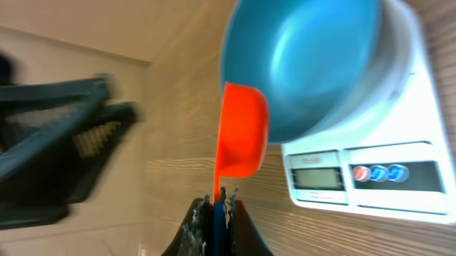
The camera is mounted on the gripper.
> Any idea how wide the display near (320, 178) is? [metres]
Looks like 0.021m.
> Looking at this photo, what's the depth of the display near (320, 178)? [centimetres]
24.6cm, roughly.
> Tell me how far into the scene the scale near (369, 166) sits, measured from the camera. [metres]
The depth is 0.206m.
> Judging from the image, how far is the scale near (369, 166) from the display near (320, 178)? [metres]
Approximately 0.052m.
